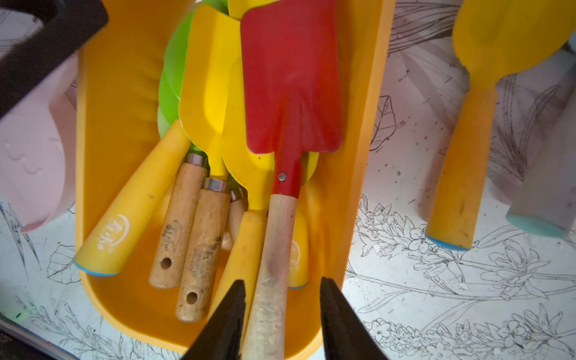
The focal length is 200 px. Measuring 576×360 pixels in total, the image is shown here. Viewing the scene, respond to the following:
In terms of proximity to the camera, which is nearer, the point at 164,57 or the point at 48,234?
the point at 164,57

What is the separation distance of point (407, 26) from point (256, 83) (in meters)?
0.122

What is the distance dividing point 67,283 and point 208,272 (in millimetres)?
206

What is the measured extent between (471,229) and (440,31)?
131 mm

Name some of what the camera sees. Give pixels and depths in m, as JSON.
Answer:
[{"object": "yellow shovel", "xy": [467, 156], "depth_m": 0.134}, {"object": "yellow storage box", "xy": [118, 94], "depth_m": 0.132}, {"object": "red-bladed shovel", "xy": [289, 77], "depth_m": 0.122}]

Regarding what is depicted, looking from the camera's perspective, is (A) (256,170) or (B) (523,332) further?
(B) (523,332)

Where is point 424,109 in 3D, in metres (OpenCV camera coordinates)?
(0.108, -0.048, 0.154)

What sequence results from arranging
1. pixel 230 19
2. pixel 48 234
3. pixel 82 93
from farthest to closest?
pixel 48 234, pixel 230 19, pixel 82 93

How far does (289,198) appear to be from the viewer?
0.116 m

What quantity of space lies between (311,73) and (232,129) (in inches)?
2.44

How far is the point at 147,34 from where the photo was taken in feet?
0.461

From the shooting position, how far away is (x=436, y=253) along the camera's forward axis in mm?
165

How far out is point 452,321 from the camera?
169 millimetres

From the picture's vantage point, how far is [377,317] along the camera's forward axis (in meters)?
0.177

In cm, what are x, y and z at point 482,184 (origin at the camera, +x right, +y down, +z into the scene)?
(13.1, 0.5, 13.3)

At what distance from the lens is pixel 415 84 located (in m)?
0.153

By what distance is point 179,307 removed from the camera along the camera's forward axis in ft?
0.427

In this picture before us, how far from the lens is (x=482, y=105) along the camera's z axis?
135 mm
